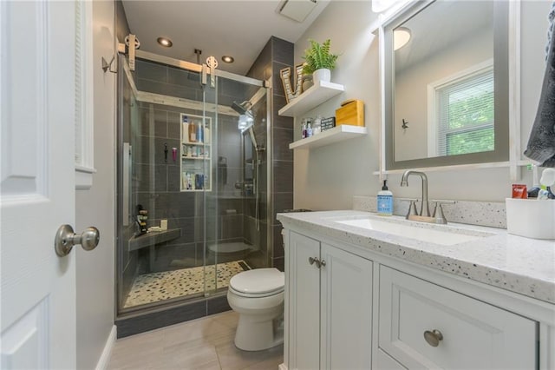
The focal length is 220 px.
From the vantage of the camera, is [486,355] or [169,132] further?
[169,132]

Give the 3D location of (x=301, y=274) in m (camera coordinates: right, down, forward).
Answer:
(0.11, 0.41, 1.02)

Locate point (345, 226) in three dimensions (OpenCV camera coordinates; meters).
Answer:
(0.26, 0.16, 0.83)

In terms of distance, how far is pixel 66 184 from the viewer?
0.49m

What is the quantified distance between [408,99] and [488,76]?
0.34m

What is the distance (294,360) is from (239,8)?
2421mm

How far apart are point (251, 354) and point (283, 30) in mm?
2593

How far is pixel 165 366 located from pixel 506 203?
1.81 meters

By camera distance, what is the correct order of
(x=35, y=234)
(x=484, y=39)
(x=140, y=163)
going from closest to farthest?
(x=35, y=234) → (x=484, y=39) → (x=140, y=163)

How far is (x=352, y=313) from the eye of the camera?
729mm

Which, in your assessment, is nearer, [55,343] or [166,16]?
[55,343]

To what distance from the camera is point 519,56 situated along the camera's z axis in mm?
793

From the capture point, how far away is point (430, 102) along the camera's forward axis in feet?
3.63

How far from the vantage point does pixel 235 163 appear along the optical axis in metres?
2.51

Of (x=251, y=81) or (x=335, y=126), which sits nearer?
(x=335, y=126)

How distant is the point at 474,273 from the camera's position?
413 millimetres

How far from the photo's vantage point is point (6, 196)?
0.33 m

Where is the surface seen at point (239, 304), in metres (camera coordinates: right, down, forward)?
(-0.23, 0.73, 1.36)

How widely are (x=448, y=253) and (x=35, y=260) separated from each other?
789 mm

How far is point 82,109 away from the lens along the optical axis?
983 mm

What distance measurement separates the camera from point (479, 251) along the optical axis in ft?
1.59

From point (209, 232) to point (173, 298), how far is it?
713 mm

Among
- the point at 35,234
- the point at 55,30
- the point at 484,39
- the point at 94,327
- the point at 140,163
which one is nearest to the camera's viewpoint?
the point at 35,234
